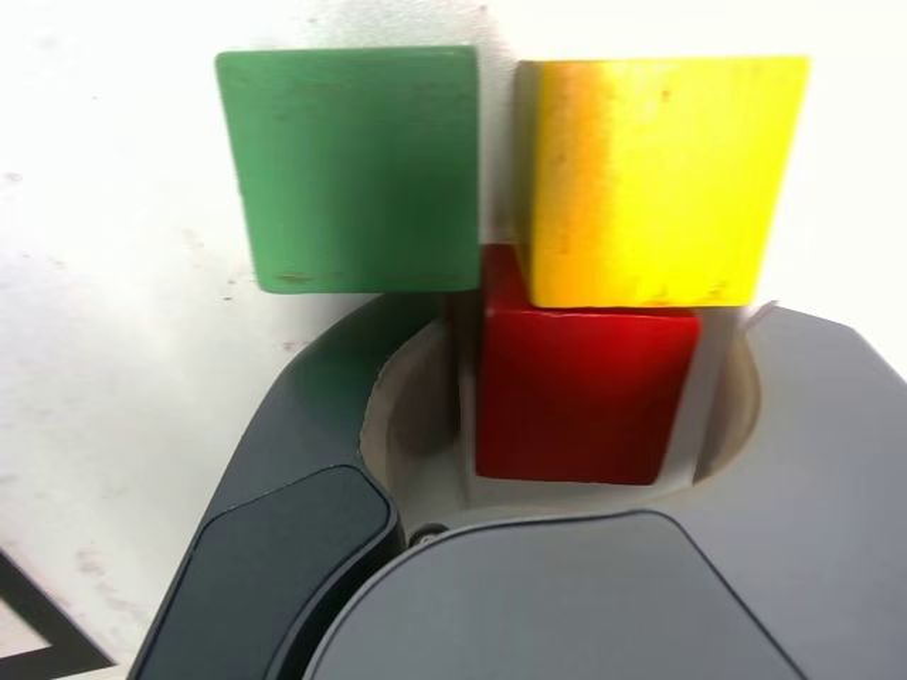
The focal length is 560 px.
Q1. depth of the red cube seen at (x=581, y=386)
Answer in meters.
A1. Somewhere near 0.110 meters.

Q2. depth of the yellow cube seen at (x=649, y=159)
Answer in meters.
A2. Somewhere near 0.090 meters.

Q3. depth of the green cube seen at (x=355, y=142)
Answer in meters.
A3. Somewhere near 0.087 meters.

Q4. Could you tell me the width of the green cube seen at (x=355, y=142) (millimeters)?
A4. Approximately 38 millimeters.

